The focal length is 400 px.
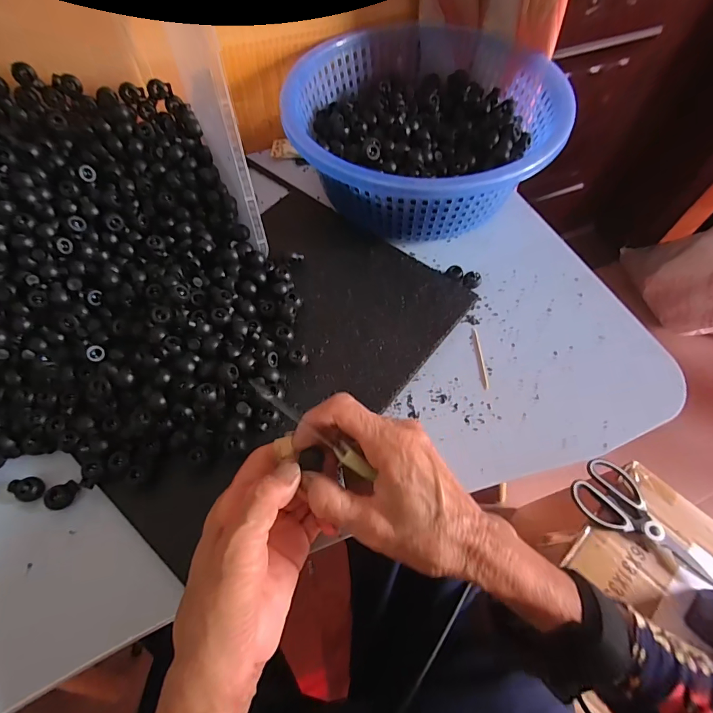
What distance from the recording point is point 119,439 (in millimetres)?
310

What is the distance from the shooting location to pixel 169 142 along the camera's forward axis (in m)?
0.40

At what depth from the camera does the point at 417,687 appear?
0.34 m

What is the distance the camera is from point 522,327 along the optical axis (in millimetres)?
382

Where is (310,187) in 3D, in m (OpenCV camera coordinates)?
(-0.056, -0.204, 0.484)

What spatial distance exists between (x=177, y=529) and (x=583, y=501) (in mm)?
505

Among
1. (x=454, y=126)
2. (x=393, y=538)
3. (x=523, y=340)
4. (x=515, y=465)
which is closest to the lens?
(x=393, y=538)

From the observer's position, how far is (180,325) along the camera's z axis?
343mm

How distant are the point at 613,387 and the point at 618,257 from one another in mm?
1291

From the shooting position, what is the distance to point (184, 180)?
398mm

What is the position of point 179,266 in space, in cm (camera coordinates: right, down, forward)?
(-17.1, -8.7, 38.8)

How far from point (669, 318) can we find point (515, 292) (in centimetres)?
114.9

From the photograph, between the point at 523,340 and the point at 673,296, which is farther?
the point at 673,296

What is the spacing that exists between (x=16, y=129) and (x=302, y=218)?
267 millimetres

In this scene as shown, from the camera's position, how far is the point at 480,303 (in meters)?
0.40

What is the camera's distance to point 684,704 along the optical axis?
205 millimetres

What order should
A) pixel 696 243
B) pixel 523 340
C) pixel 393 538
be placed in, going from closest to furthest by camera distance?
1. pixel 393 538
2. pixel 523 340
3. pixel 696 243

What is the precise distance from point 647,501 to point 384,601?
39.0cm

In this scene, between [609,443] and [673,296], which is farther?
[673,296]

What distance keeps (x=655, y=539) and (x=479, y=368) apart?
380 mm

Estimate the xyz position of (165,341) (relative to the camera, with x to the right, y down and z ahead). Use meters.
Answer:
(-0.160, -0.012, 0.335)

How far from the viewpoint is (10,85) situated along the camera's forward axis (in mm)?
351

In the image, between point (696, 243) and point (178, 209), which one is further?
point (696, 243)
